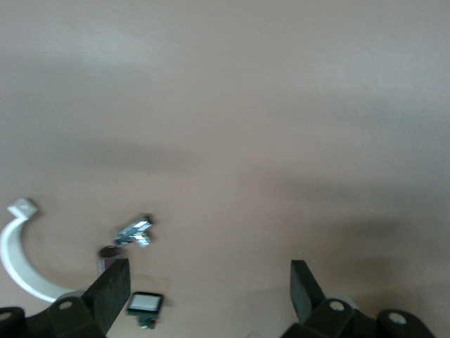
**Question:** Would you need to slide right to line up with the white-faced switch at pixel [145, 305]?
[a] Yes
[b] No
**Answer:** [b] No

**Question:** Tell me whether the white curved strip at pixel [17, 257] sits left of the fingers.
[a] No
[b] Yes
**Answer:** [b] Yes

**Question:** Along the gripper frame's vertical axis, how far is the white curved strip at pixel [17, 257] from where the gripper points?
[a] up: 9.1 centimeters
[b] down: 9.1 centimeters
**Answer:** [b] down: 9.1 centimeters

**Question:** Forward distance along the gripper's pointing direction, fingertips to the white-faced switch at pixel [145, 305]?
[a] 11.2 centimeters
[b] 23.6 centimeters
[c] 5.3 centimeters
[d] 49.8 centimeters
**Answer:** [b] 23.6 centimeters

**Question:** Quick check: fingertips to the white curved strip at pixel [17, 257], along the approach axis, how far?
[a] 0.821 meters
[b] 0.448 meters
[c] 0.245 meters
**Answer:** [c] 0.245 meters

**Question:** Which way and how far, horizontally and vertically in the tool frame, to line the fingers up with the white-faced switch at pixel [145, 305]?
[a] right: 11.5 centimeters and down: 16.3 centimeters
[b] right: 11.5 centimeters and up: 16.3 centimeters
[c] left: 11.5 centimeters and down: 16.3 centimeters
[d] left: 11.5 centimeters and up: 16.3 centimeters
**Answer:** [c] left: 11.5 centimeters and down: 16.3 centimeters

